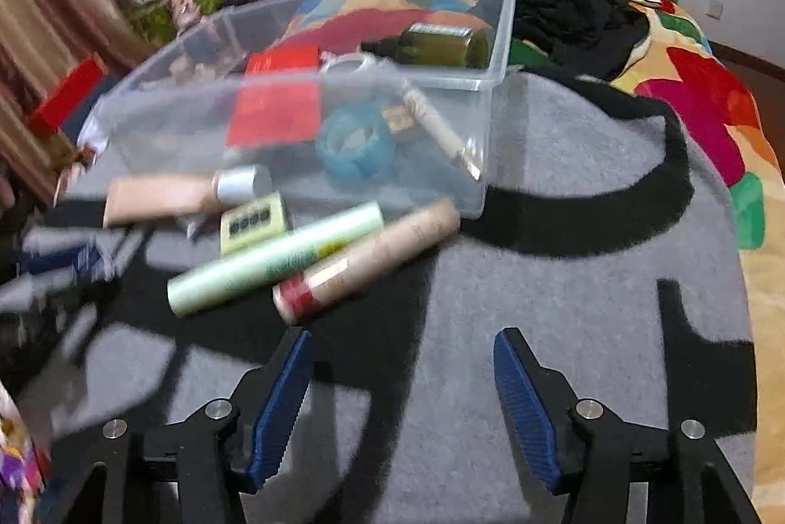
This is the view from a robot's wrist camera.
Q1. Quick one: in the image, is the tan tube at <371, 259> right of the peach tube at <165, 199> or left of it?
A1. right

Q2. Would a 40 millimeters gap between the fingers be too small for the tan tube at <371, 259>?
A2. no

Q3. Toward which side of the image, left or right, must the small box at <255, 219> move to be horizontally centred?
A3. right

